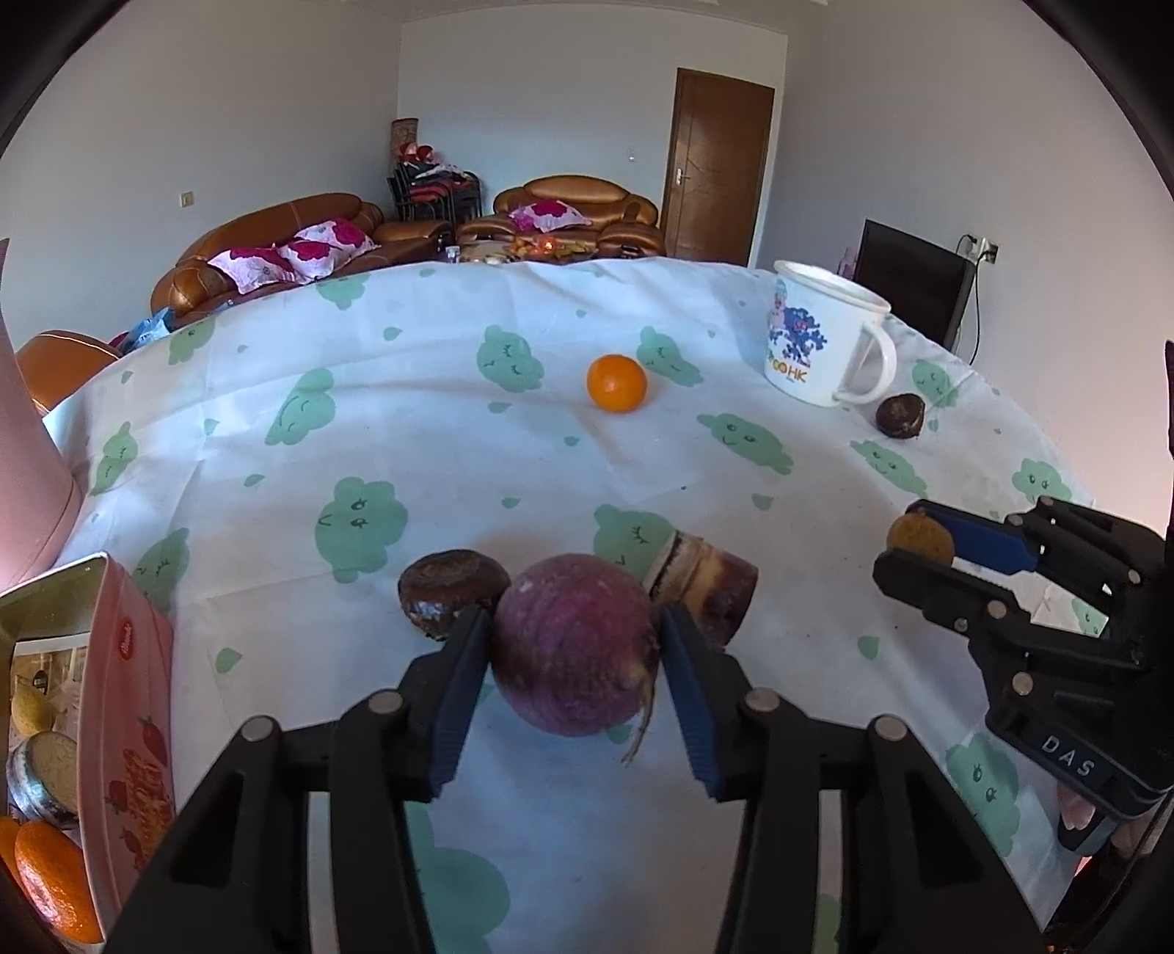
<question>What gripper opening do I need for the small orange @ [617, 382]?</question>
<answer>Somewhere near 1.4 inches.</answer>
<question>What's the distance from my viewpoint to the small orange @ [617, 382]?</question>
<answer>Approximately 10.1 inches.</answer>
